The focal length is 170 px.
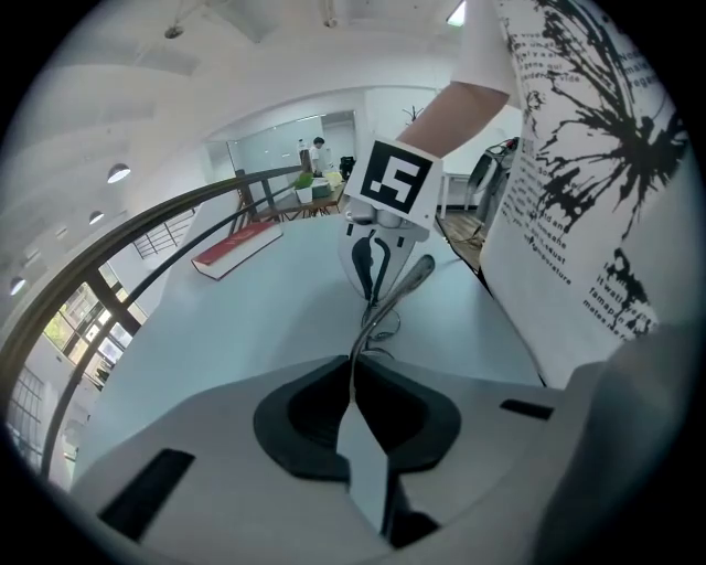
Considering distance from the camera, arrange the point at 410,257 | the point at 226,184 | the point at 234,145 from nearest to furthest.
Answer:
1. the point at 410,257
2. the point at 226,184
3. the point at 234,145

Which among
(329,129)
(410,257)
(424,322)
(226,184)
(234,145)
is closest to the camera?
(424,322)

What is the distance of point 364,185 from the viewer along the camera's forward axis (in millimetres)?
145

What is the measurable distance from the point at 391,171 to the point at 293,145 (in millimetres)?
5652

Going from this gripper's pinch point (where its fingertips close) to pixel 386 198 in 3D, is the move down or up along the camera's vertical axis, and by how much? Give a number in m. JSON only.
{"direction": "up", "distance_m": 0.128}

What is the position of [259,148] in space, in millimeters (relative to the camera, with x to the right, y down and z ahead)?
(-2760, -3908, 3849)

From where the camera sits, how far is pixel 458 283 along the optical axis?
27.8 cm

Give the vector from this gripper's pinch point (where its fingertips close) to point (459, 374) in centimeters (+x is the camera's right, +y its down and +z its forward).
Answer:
(11.6, 5.8, 4.6)

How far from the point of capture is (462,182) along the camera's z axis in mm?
2784

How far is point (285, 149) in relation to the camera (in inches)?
156.75

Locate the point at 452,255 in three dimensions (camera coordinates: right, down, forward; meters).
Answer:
(0.236, -0.053, 0.351)

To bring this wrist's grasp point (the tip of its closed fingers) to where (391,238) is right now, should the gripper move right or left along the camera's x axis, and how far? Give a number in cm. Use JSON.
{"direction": "right", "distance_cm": 3.9}

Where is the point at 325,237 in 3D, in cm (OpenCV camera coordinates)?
(-7.9, -12.4, 49.9)

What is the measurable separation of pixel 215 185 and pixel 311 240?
0.83 metres

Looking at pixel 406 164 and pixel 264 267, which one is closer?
pixel 406 164

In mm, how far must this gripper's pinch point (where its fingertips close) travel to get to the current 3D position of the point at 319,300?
188

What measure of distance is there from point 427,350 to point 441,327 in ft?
0.15

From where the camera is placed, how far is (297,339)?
0.738 ft

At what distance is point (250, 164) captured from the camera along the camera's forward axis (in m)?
4.09

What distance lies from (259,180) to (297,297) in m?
1.47

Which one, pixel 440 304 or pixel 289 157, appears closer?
pixel 440 304

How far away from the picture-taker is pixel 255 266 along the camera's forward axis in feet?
1.35

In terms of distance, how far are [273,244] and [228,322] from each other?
32.2 centimetres

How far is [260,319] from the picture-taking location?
0.26m

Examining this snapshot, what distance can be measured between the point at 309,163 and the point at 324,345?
335.1 cm

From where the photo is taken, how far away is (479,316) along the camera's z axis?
0.21 metres

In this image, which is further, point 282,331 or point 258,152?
point 258,152
